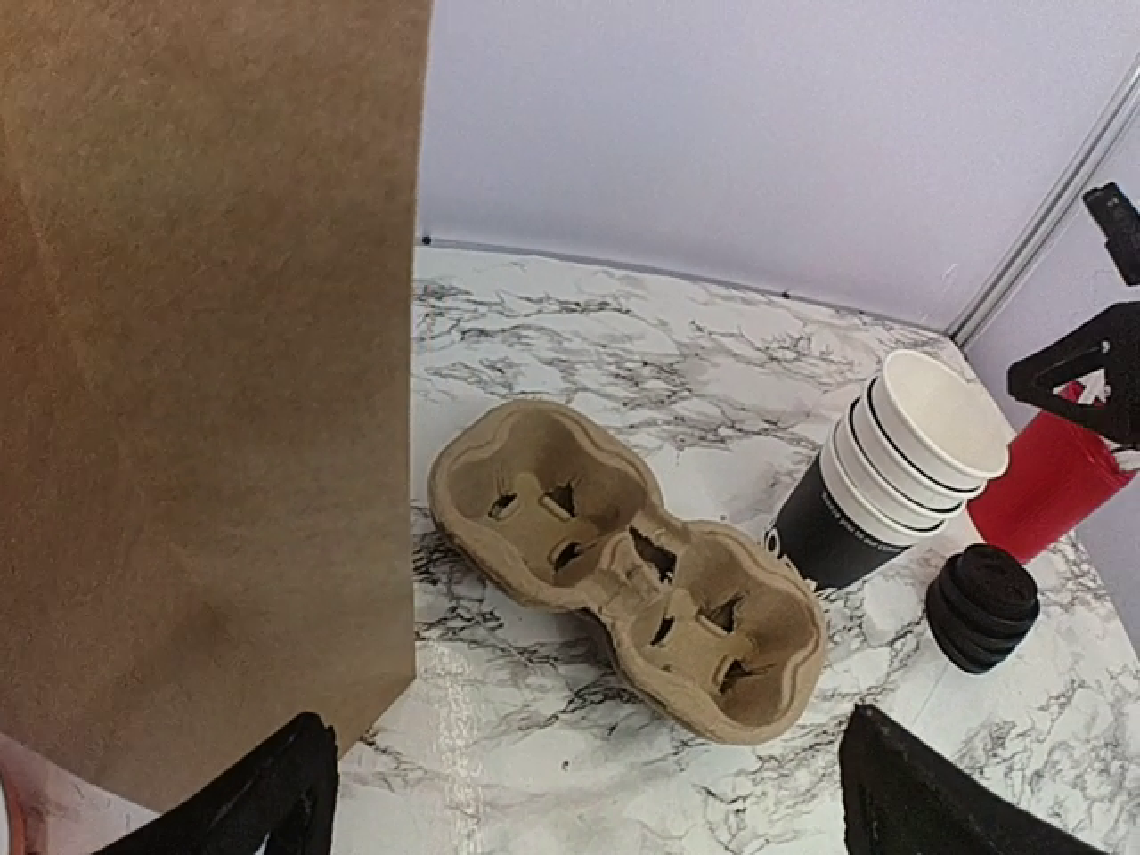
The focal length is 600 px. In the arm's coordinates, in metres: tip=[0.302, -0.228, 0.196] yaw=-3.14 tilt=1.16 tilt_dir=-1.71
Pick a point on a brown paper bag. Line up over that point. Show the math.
Brown paper bag: pixel (207, 155)
Where the gripper would land: (462, 821)
Error right in the image ≈ -0.069 m
Error up in the image ≈ 0.045 m
Image right, in the arm's axes = (cos(yaw), sin(yaw)) = (cos(-3.14), sin(-3.14)) = (-1.000, -0.002)
Image up, in the arm's axes = (-sin(yaw), cos(yaw)) = (0.002, -1.000)
Move = error right × image right + error up × image up = -0.069 × (-1.000, -0.002) + 0.045 × (0.002, -1.000) = (0.069, -0.045) m
Target = tip + move = (0.302, -0.228) + (0.069, -0.045) = (0.371, -0.273) m
Distance to move = √(0.069² + (-0.045)²) = 0.082 m
Lined up to begin with (within 0.02 m)? 0.082 ≥ 0.02, so no
